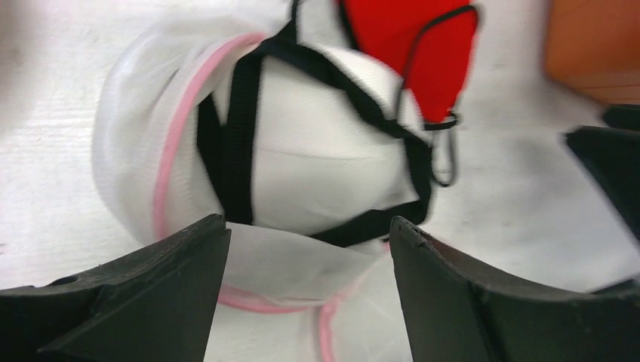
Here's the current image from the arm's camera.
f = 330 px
range to pixel (312,73): 17 centimeters
more distant of the laundry bag seen at (132,143) / pixel (216,292): The laundry bag seen at (132,143)
estimated depth of pixel (606,29): 26 centimeters
pixel (256,197) distance from viewpoint: 18 centimeters
pixel (230,320) range from camera: 22 centimeters
